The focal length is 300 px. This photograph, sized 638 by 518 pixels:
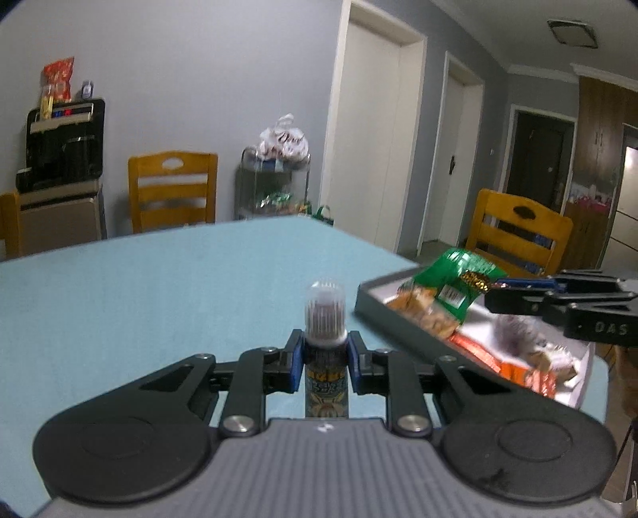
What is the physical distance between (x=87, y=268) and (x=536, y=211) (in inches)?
52.58

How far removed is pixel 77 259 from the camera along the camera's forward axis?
40.4cm

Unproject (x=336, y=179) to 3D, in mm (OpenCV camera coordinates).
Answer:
(89, -603, 2056)

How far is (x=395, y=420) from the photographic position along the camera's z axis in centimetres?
6.2

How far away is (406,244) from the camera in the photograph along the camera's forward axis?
2.679 meters

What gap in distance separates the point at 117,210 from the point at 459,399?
1.528m

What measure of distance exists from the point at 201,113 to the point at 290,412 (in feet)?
4.769

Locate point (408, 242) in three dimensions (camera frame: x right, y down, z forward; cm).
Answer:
(78.5, -20.6, 267.7)

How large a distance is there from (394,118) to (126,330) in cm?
247.4

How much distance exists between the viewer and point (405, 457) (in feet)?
0.148

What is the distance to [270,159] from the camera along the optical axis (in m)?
1.342

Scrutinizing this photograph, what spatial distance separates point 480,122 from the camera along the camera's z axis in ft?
9.067

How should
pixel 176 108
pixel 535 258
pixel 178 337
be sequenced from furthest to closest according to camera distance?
pixel 176 108
pixel 535 258
pixel 178 337

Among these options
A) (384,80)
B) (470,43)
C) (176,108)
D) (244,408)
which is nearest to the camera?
(244,408)

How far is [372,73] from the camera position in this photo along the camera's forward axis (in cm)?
187.9

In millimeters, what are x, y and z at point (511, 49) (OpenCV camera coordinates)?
(2275, -2599, 2296)

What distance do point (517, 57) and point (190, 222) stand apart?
410.8cm

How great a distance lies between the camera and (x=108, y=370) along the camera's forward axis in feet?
0.713

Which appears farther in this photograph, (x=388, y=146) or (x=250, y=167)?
(x=388, y=146)

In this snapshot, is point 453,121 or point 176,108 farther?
point 453,121

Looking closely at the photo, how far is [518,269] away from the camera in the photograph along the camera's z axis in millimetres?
971

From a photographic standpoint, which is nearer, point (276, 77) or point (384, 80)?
point (276, 77)

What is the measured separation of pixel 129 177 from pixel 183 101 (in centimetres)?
46.5
